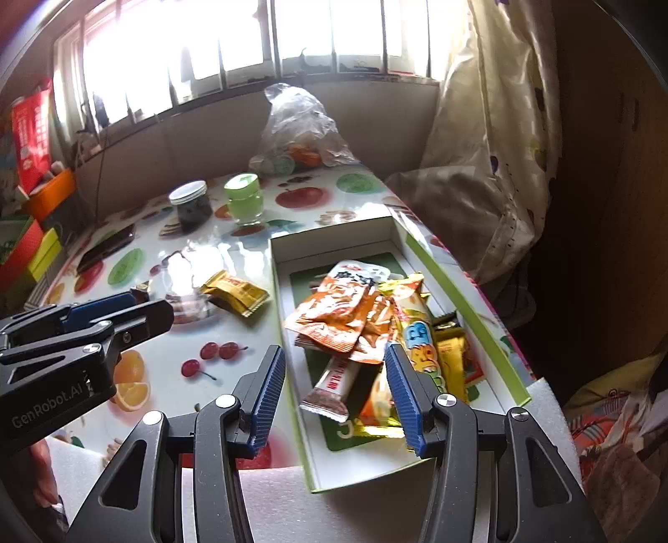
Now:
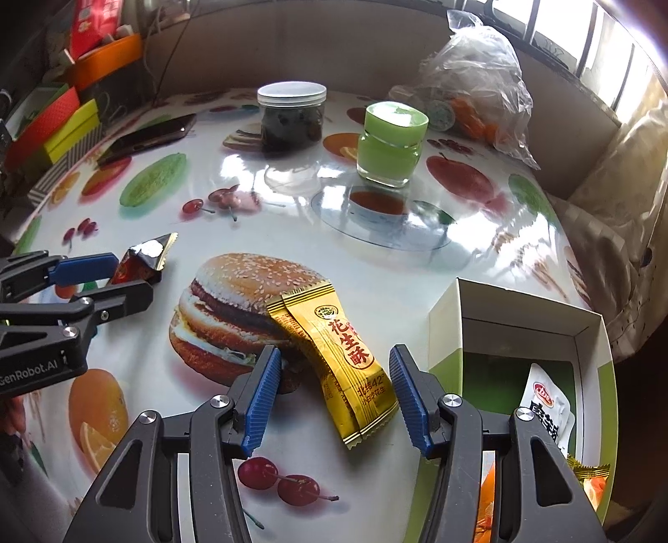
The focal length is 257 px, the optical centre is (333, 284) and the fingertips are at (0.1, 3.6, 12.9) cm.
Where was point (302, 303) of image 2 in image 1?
[215, 279]
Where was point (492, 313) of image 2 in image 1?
[307, 250]
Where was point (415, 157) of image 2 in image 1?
[258, 199]
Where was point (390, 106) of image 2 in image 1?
[237, 178]
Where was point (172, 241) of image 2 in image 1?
[151, 282]
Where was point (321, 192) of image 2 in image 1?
[218, 239]
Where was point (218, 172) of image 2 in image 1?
[162, 251]
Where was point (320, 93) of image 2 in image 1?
[202, 187]
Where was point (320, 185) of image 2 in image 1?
[218, 237]
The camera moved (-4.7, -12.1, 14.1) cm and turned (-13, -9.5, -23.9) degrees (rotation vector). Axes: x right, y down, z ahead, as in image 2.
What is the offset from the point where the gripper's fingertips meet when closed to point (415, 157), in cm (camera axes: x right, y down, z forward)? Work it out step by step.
Match in image 1: (258, 199)
Lens distortion: too large to triangulate
Estimated depth: about 18.7 cm
Right of the camera: about 6.8 cm
Down from the camera: about -10.5 cm
From the fingertips = (right, down, depth) - fingertips = (6.8, -10.5, 18.7) - (0.1, 3.6, 12.9) = (6.7, -14.1, 5.8) cm
Between the fingers? no
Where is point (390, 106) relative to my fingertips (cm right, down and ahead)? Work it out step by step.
Match in image 1: (237, 178)
Lens distortion: too large to triangulate
Estimated depth: about 17.4 cm
Right of the camera: about 4.8 cm
Down from the camera: about -14.9 cm
From the fingertips = (right, down, depth) - fingertips = (4.8, -14.9, 17.4) - (0.1, 3.6, 12.9) = (4.7, -18.5, 4.5) cm
Between the fingers? no
